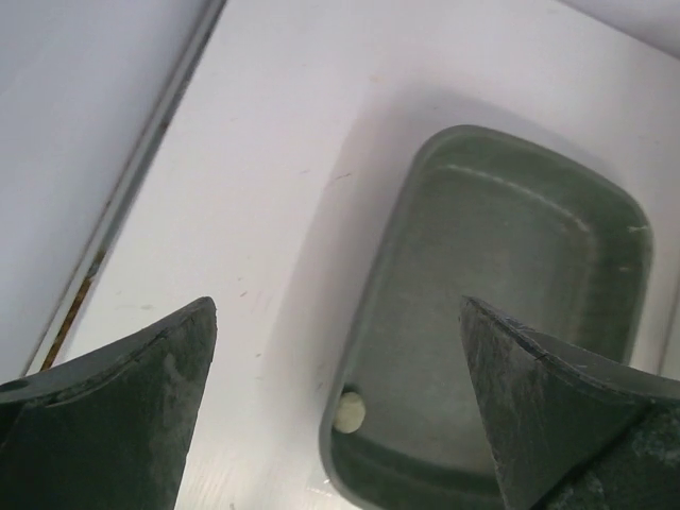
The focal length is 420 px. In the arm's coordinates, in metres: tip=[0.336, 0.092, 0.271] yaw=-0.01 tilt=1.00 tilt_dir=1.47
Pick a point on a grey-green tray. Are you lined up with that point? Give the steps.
Grey-green tray: pixel (502, 222)
Going straight down, the gripper lands at: (303, 305)
Error right in the image ≈ 0.209 m
Error up in the image ≈ 0.086 m
Image right, in the arm's axes = (cos(yaw), sin(yaw)) = (cos(-0.01), sin(-0.01)) = (1.000, -0.010)
Image up, in the arm's axes = (-sin(yaw), cos(yaw)) = (0.010, 1.000)
Move = error right × image right + error up × image up = 0.209 × (1.000, -0.010) + 0.086 × (0.010, 1.000) = (0.210, 0.084) m
New position = tip + move = (0.336, 0.092) + (0.210, 0.084) = (0.546, 0.176) m
Distance to move = √(0.210² + 0.084²) = 0.226 m
Lined up (within 0.02 m)? 0.226 ≥ 0.02, so no
